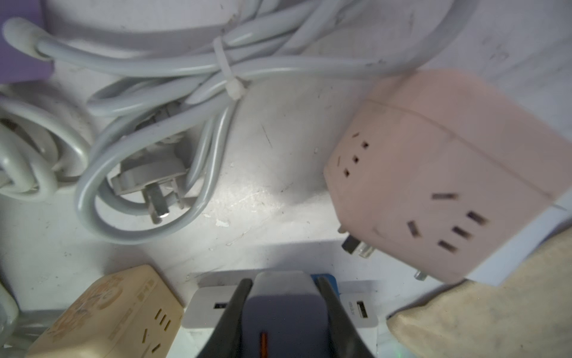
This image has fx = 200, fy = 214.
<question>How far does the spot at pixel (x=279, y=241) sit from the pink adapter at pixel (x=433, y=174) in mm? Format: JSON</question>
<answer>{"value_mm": 105}</answer>
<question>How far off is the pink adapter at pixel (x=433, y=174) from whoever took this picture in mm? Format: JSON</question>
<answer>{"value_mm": 63}</answer>
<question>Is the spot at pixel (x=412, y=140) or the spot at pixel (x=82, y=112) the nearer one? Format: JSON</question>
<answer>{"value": "spot at pixel (x=412, y=140)"}</answer>
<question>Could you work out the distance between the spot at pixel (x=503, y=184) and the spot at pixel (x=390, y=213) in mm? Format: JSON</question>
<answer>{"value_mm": 33}</answer>
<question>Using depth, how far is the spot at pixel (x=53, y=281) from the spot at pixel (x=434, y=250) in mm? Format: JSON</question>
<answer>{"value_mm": 279}</answer>
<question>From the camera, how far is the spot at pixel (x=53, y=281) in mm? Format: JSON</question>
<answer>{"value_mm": 174}</answer>
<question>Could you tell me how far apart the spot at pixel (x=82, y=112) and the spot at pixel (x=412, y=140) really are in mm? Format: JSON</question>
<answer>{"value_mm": 165}</answer>
